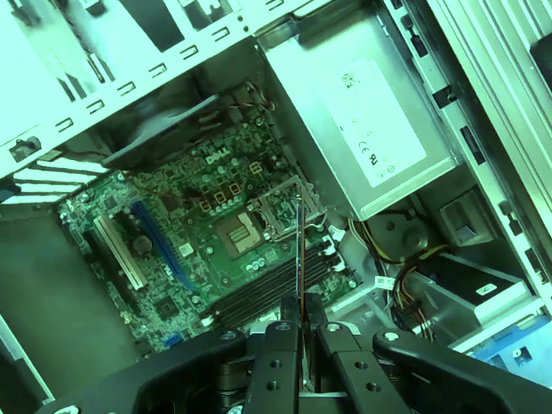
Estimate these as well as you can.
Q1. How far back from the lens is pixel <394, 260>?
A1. 383 mm

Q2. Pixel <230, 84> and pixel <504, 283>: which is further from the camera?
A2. pixel <230, 84>

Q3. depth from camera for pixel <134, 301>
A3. 369 mm

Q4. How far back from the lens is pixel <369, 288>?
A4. 383 mm

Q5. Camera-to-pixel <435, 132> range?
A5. 225 mm

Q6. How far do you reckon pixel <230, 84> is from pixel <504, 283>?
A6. 257 mm

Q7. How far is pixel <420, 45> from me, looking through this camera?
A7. 212 mm

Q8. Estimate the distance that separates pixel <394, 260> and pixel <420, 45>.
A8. 238 mm

